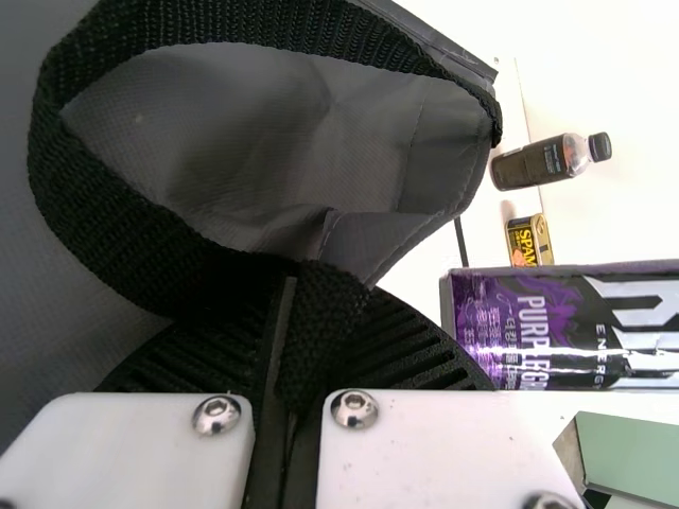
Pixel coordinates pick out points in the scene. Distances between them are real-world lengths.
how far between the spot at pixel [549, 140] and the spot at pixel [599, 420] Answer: 236.4 cm
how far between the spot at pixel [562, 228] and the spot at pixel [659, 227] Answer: 14.8 cm
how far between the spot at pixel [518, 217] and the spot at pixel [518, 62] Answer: 33.6 cm
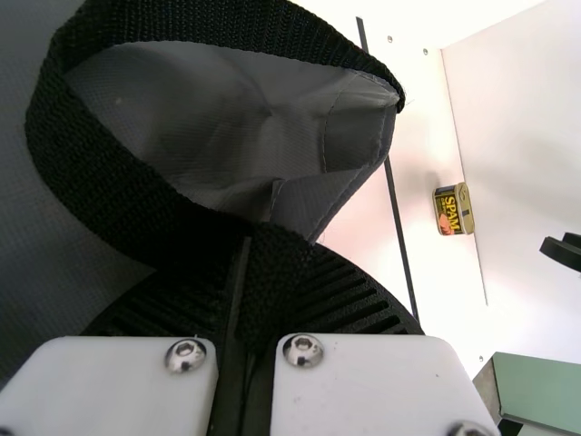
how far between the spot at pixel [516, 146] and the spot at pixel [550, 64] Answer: 15.7 cm
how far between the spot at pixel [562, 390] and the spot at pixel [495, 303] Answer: 201.7 cm
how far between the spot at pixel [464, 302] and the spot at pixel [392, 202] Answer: 30.5 cm
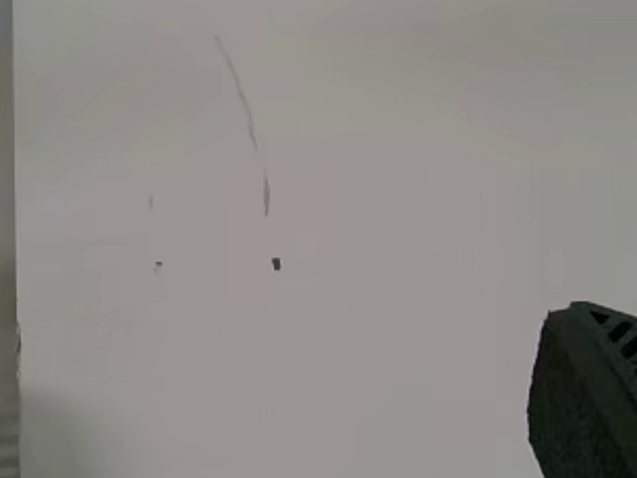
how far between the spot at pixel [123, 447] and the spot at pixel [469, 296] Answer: 18.4 cm
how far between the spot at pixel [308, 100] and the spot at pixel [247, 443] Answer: 18.1 cm
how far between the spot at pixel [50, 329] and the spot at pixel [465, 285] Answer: 20.7 cm
